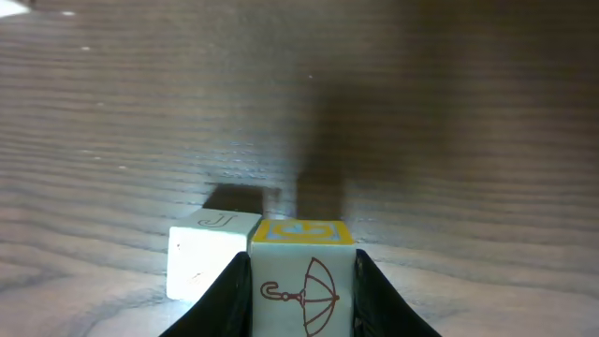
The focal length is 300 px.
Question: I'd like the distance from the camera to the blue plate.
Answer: I can't find the blue plate in this picture.

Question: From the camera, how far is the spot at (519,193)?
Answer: 0.131 metres

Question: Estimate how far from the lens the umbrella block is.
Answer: 0.083 metres

